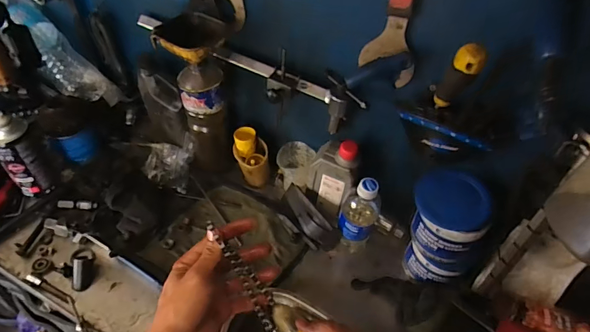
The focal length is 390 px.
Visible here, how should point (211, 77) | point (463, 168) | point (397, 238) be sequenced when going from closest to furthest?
point (463, 168) → point (211, 77) → point (397, 238)

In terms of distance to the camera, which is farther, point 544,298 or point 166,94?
point 166,94

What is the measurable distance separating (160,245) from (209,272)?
0.957ft

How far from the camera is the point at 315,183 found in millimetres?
694

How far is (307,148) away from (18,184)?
524mm

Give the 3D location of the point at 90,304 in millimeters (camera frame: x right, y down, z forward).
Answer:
(-325, 221, 622)

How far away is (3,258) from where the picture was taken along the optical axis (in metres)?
0.66

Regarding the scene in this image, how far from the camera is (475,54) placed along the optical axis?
14.68 inches

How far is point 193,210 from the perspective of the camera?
0.75 metres

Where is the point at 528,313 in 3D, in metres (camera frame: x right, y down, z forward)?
(0.334, 0.212, 0.561)

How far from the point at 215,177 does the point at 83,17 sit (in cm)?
41.5

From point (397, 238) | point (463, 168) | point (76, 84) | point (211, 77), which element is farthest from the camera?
point (76, 84)

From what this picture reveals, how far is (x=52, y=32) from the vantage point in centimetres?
88.7

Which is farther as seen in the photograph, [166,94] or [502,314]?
[166,94]

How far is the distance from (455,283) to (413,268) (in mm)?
69

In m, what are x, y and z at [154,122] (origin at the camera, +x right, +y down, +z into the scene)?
(-0.298, -0.092, 0.826)

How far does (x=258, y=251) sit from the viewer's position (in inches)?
19.41

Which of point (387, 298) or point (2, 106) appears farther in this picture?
point (2, 106)

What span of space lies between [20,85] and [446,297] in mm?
709

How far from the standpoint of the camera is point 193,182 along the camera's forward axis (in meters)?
0.78

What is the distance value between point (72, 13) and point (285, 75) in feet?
1.71

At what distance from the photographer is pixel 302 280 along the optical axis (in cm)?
68.1

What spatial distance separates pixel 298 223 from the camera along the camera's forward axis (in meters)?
0.73
